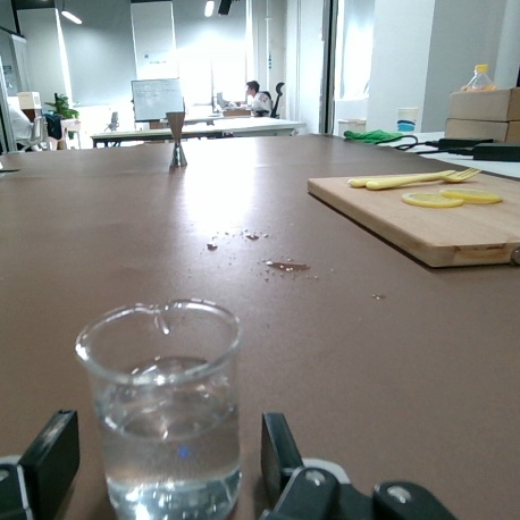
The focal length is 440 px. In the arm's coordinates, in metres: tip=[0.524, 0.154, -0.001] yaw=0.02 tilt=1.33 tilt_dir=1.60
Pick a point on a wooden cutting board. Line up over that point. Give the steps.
Wooden cutting board: pixel (469, 234)
Going straight down, the gripper lands at: (175, 451)
Error right in the image ≈ 0.225 m
Error up in the image ≈ 0.197 m
Image right, in the arm's axes = (cos(yaw), sin(yaw)) = (cos(0.02), sin(0.02)) = (1.000, 0.020)
Image up, in the arm's axes = (-sin(yaw), cos(yaw)) = (-0.020, 1.000)
Move = error right · image right + error up · image up = 0.225 · (1.000, 0.020) + 0.197 · (-0.020, 1.000) = (0.221, 0.202) m
Target = tip + move = (0.524, 0.154) + (0.221, 0.202) = (0.745, 0.356) m
Distance to move = √(0.221² + 0.202²) = 0.299 m
Lined up to begin with (within 0.02 m)? 0.299 ≥ 0.02, so no
